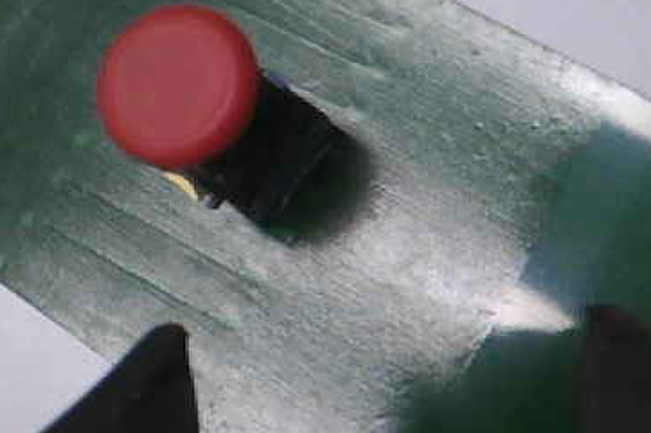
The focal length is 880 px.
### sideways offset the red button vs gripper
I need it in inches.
1.9 left

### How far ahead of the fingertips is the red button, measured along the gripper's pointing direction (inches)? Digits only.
3.6

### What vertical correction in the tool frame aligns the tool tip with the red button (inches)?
0.6 up

